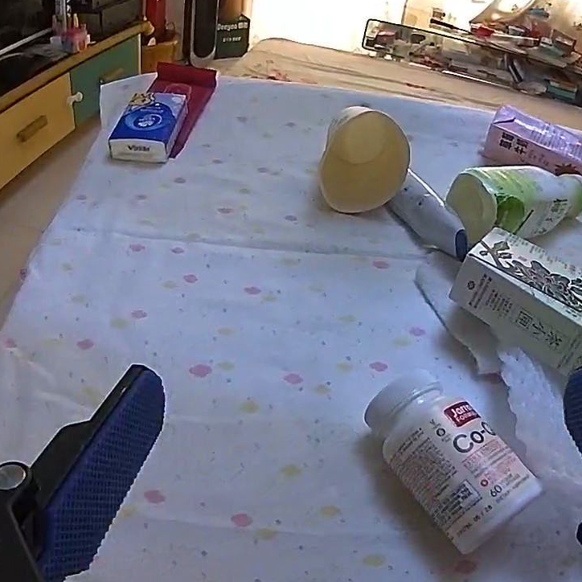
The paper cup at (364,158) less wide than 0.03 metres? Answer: No.
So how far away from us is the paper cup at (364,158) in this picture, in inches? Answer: Roughly 14.2 inches.
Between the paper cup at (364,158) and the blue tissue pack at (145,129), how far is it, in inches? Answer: Roughly 7.4 inches.
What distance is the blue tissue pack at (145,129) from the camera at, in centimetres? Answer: Roughly 38.5 centimetres.
